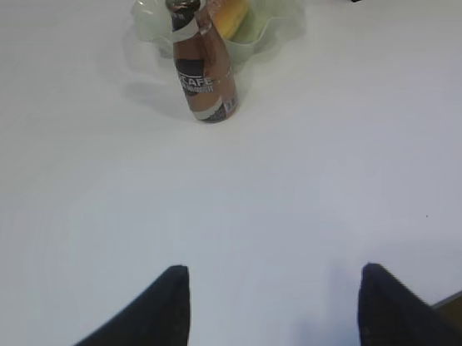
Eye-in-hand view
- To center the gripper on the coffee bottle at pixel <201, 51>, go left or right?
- left
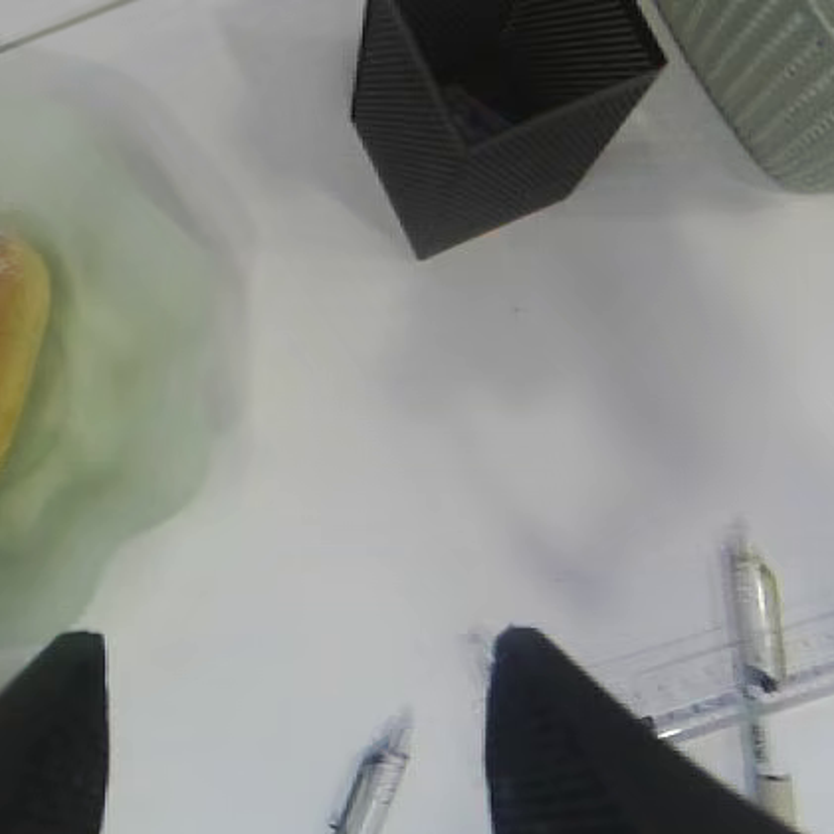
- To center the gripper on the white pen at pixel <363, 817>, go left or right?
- right
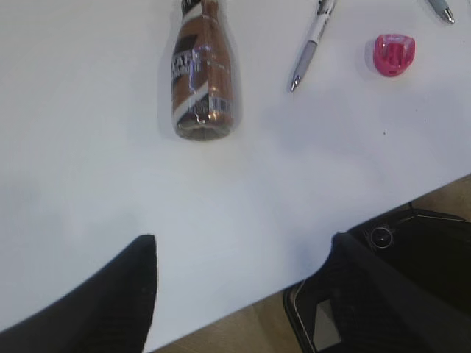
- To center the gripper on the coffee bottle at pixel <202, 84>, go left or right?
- left
